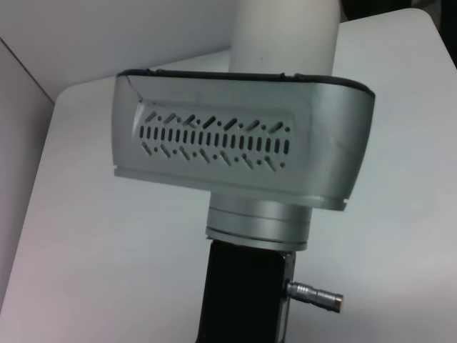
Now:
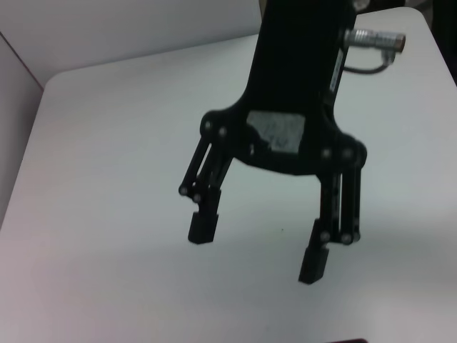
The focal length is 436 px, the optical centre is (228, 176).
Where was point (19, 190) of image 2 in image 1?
[33, 206]
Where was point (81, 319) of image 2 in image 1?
[97, 333]
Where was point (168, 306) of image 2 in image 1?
[183, 320]
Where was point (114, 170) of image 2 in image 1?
[125, 183]
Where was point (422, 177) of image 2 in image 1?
[434, 183]
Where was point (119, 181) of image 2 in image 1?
[130, 194]
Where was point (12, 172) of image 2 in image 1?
[26, 188]
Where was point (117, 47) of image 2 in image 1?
[124, 59]
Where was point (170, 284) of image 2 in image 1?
[183, 297]
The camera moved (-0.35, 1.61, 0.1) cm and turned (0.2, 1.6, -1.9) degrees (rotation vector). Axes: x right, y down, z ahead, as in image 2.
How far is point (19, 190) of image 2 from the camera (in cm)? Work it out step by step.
In image 1: (33, 206)
Lens distortion: small
Corrected for the turn = (33, 206) rotated by (-0.2, -1.6, 1.9) degrees = (17, 201)
Shift in y = 201 - 190 = 11 px
Pixels from centre = 201 - 176 = 25 px
Depth = (focal length × move down - pixels from centre × move ahead) / shift = (436 × 1.61 - 25 × 0.1) / 11 = (701.96 - 2.5) / 11 = 699.46 / 11 = 63.6 cm
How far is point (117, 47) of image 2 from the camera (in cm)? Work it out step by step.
In image 1: (124, 59)
Lens distortion: small
Corrected for the turn = (124, 59) rotated by (-0.2, -1.6, 1.9) degrees = (115, 56)
Shift in y = 56 - 47 = 9 px, too small to triangulate
Estimated depth ≈ 76.4 cm
